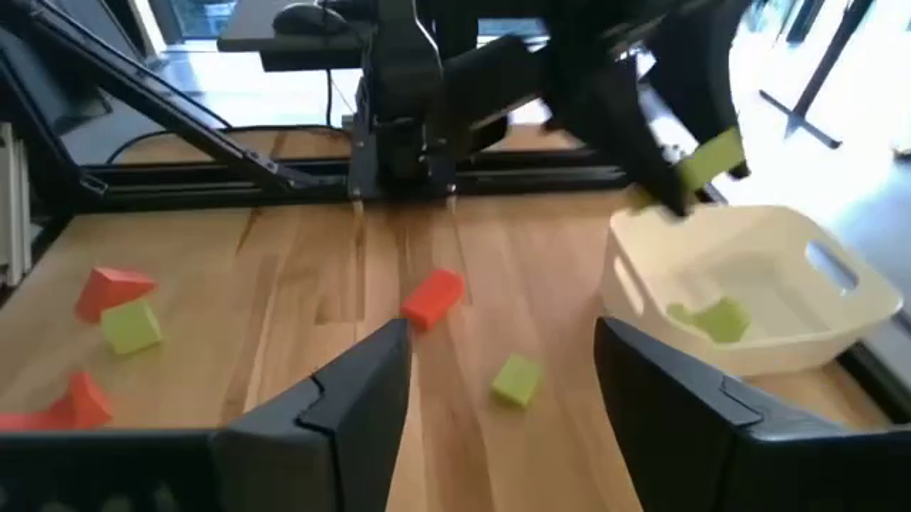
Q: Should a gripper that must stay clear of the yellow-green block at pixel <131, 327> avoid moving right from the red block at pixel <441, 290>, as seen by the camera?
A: no
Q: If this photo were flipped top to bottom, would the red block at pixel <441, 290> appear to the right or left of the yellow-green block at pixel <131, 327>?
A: right
